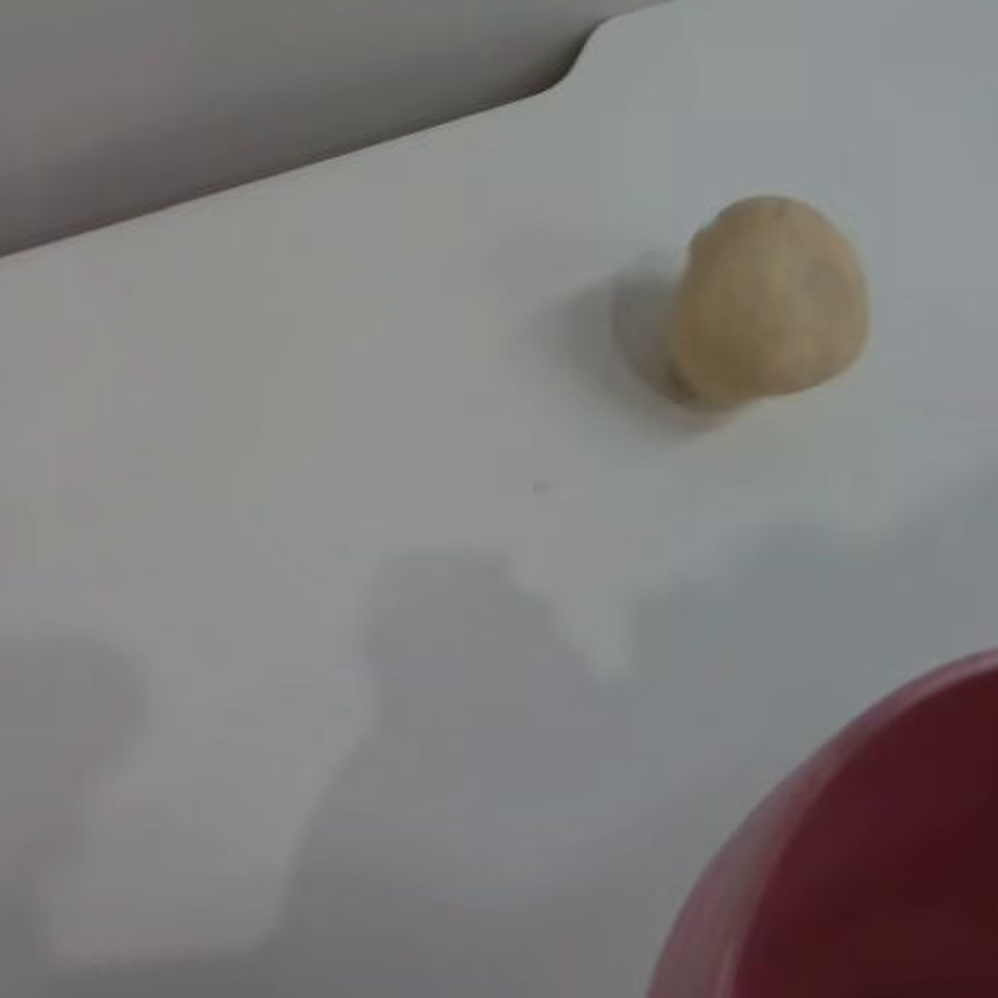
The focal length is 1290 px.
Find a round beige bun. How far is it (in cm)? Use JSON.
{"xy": [769, 298], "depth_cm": 37.1}
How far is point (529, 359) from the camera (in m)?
0.40
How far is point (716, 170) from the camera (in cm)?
46.8
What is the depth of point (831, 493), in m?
0.40
